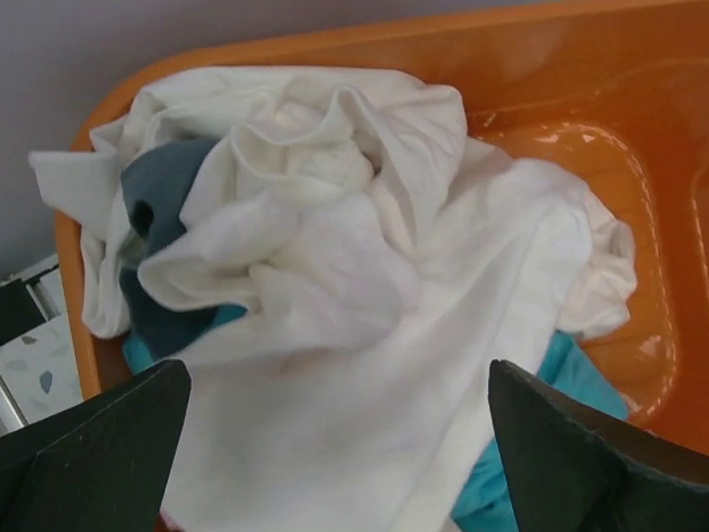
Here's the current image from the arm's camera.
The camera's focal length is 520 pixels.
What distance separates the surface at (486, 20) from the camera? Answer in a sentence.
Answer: Looking through the camera, the surface at (486, 20) is about 23.6 cm away.
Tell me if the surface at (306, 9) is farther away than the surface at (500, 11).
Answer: Yes.
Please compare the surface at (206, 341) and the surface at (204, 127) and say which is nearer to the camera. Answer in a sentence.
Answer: Looking at the surface at (206, 341) and the surface at (204, 127), what sits nearer the lens is the surface at (206, 341).
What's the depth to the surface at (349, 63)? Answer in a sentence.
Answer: The camera is separated from the surface at (349, 63) by 24.8 cm.
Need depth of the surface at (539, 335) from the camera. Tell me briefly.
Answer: The scene depth at the surface at (539, 335) is 25.4 cm.
